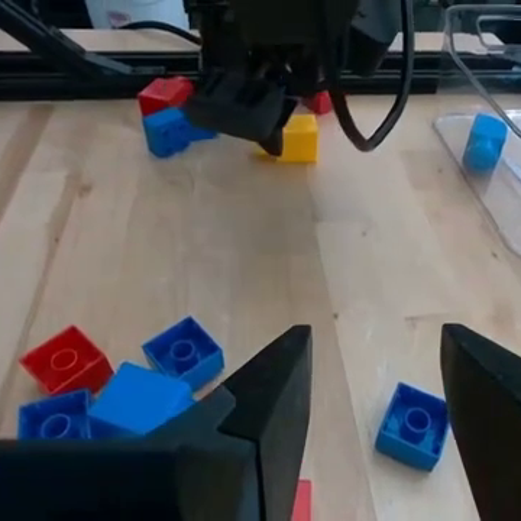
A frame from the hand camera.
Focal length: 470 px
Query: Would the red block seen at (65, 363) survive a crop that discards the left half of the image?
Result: No
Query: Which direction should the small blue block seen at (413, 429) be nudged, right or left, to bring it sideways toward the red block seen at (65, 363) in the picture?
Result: Left
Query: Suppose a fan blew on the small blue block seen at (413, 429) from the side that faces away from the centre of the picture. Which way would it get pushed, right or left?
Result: Left
